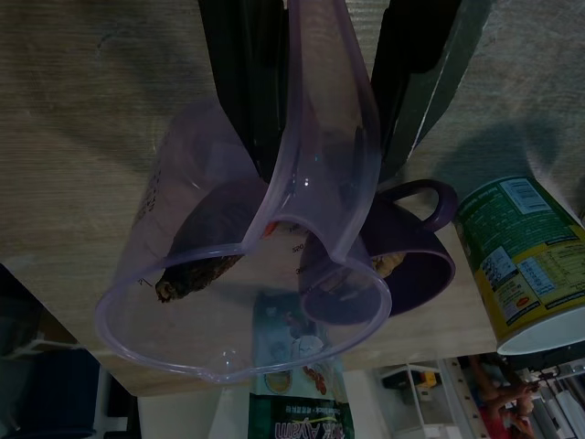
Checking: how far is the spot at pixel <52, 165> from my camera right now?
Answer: 19.7 cm.
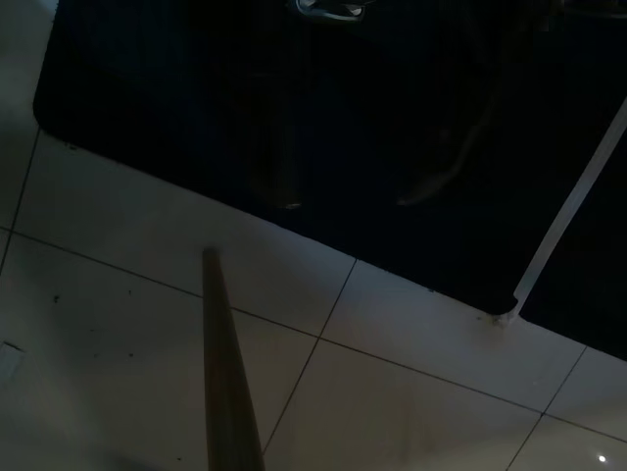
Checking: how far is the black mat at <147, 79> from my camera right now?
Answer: 61.0 cm.
